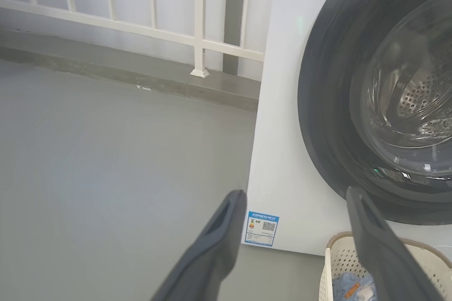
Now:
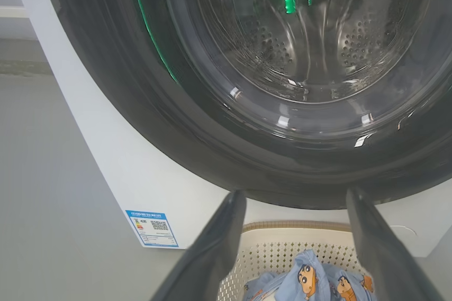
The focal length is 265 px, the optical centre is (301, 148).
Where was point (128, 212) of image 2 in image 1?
[250, 213]
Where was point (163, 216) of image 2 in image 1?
[276, 219]
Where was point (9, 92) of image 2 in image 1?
[80, 90]
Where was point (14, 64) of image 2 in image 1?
[84, 64]
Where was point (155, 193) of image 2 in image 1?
[282, 199]
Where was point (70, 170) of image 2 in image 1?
[157, 171]
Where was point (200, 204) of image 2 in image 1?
[311, 212]
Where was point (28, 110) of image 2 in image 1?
[102, 109]
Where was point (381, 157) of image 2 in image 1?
out of view
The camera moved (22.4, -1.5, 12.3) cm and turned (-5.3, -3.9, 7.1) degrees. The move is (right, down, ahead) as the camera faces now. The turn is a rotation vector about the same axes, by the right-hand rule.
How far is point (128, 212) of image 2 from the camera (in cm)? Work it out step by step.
Same point in image 1: (250, 213)
Lens distortion: small
With the camera's turn undone = (250, 213) rotated by (5.3, 3.9, -7.1) degrees = (276, 192)
Parallax in x = 276 − 128 = 148 px
Pixels from centre = 276 − 301 = -25 px
Depth = (focal length × move right − pixels from centre × move ahead) ÷ parallax = (265 × 22.4 − (-25) × 12.3) ÷ 148 = (5936 − (-307.5)) ÷ 148 = 6243.5 ÷ 148 = 42.2 cm
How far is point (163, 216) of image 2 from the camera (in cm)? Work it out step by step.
Same point in image 1: (276, 219)
Lens distortion: small
With the camera's turn undone = (276, 219) rotated by (5.3, 3.9, -7.1) degrees = (302, 195)
Parallax in x = 302 − 163 = 139 px
Pixels from centre = 302 − 301 = 1 px
Depth = (focal length × move right − pixels from centre × move ahead) ÷ parallax = (265 × 22.4 − 1 × 12.3) ÷ 139 = (5936 − 12.3) ÷ 139 = 5923.7 ÷ 139 = 42.6 cm
